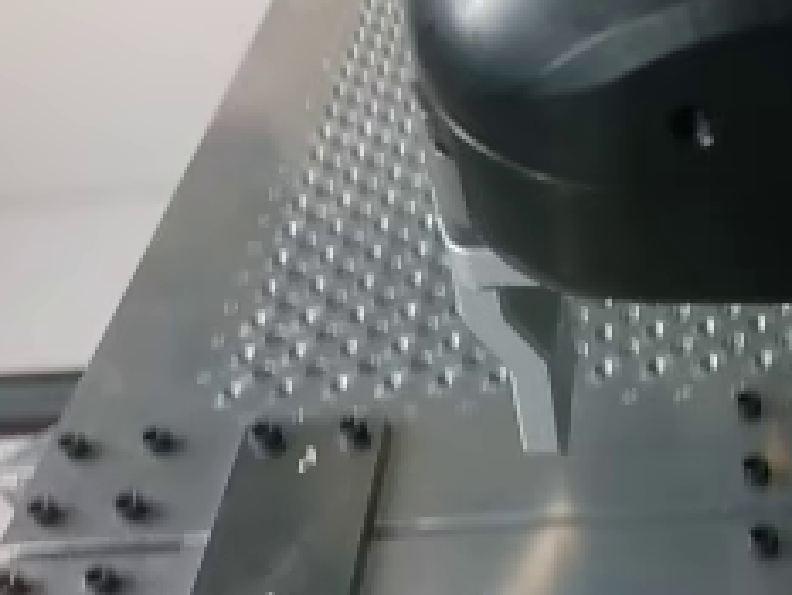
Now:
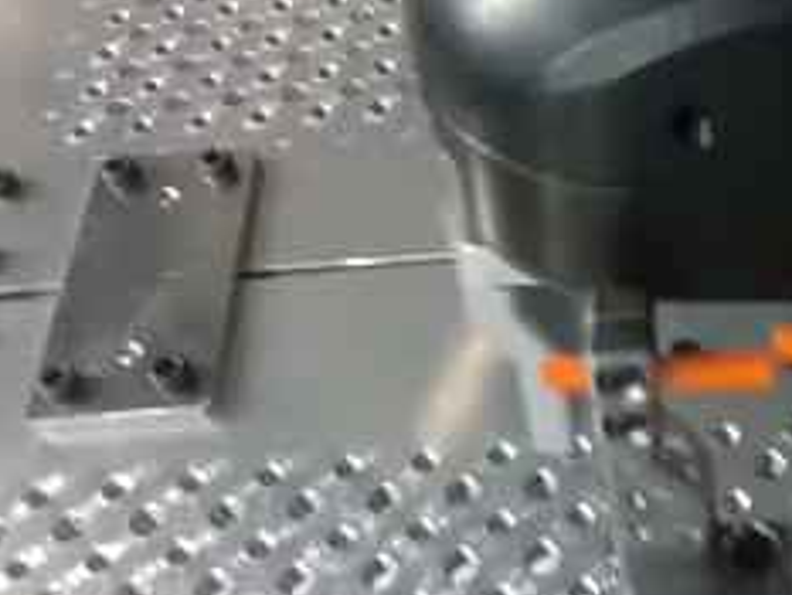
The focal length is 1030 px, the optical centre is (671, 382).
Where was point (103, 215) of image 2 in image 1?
[245, 473]
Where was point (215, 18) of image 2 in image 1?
[353, 291]
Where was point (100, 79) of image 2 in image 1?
[248, 348]
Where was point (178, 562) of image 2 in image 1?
out of view
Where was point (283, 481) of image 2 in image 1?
out of view
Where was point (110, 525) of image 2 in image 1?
out of view
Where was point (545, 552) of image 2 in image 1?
out of view
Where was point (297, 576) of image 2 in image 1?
out of view
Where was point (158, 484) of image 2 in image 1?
out of view
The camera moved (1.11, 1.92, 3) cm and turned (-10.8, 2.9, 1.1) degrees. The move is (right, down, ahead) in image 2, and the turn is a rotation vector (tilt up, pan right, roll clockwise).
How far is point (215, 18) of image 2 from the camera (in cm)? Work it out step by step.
In image 1: (353, 291)
Lens distortion: small
Corrected for the turn = (353, 291) rotated by (10.8, -2.9, -1.1) degrees = (279, 93)
Disparity in y = 93 - 18 = 75 px
Pixels from centre = 93 - 382 = -289 px
Depth = (focal length * move down - pixels from centre * move ahead) / disparity = (1030 * 1.92 - (-289) * 3) / 75 = (1977.6 - (-867)) / 75 = 2844.6 / 75 = 37.9 cm
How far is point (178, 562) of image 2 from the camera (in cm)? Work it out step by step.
In image 1: out of view, so can't triangulate
Depth by eye ≈ 26.0 cm
